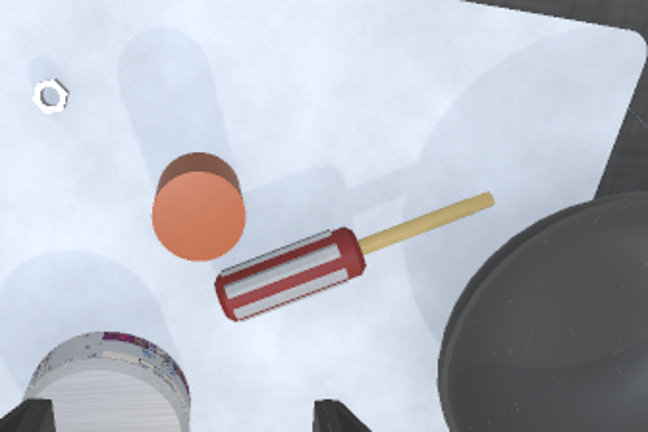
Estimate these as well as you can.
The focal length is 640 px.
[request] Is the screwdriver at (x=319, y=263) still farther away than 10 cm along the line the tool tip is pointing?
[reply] Yes.
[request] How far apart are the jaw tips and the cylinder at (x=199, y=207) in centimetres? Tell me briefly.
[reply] About 13.2 cm from the cylinder at (x=199, y=207).
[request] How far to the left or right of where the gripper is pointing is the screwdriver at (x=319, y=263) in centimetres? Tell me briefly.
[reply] Approximately 5.2 cm to the right.
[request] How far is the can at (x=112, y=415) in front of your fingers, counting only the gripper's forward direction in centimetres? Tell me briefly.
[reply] Estimated 13.1 cm.
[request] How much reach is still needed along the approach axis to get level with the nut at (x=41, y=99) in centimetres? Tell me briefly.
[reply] Close to 16.2 cm.
